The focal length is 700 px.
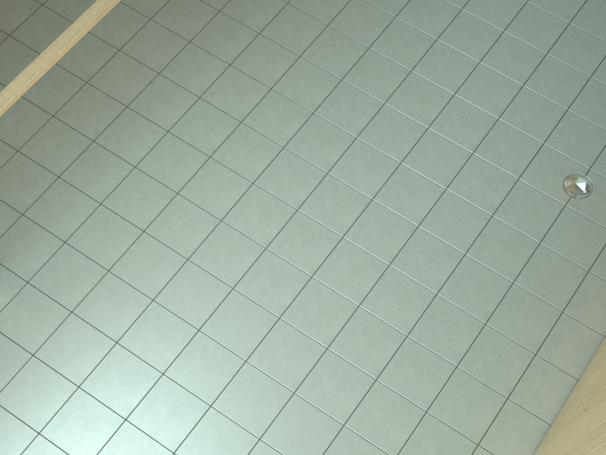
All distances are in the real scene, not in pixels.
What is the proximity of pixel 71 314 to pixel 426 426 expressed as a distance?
2.06m

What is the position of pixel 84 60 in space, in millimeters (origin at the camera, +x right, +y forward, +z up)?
(-1400, 4920, 1016)

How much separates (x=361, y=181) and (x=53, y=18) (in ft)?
7.63

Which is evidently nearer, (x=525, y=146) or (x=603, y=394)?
(x=603, y=394)

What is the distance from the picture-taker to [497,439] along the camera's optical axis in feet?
11.8

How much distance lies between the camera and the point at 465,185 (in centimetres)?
450

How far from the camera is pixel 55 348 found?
3783 mm

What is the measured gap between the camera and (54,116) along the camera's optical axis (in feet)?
15.3

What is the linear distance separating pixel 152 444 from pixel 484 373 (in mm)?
1848

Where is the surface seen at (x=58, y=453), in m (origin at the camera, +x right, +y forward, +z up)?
(-1.27, 3.45, -1.14)

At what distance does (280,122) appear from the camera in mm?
4716

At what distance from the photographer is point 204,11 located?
520 cm

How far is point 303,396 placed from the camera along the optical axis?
369cm

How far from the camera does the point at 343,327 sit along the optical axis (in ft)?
12.9

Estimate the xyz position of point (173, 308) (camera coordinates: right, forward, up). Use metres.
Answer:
(-0.73, 3.95, -0.45)

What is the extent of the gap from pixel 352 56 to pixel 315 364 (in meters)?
2.19

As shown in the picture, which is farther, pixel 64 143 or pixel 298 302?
pixel 64 143

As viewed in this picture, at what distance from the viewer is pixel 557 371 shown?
151 inches

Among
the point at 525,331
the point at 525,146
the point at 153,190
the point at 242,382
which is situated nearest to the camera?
the point at 242,382

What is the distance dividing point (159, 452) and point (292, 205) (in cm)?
169

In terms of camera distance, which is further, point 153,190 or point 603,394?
point 153,190

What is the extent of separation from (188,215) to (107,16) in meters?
1.63

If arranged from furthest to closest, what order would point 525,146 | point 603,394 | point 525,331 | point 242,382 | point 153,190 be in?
point 525,146 > point 153,190 > point 525,331 > point 242,382 > point 603,394
